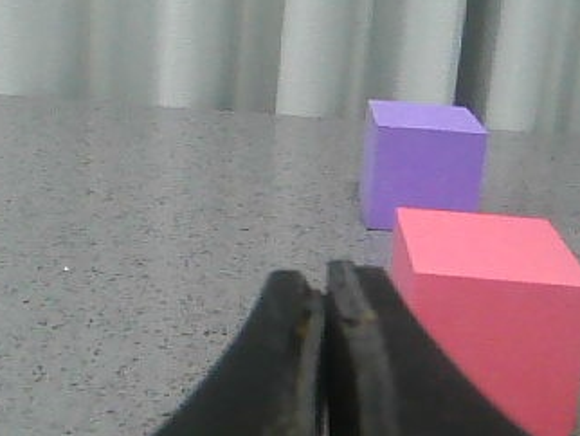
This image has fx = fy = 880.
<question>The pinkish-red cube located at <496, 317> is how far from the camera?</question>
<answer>about 29.4 cm</answer>
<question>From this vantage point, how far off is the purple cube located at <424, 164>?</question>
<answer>about 47.6 cm</answer>
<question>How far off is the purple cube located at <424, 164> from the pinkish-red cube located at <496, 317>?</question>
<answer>about 19.2 cm</answer>
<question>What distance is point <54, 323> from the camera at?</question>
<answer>about 36.7 cm</answer>
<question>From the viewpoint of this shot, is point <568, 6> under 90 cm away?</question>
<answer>yes</answer>
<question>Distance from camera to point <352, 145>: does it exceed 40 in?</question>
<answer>no</answer>
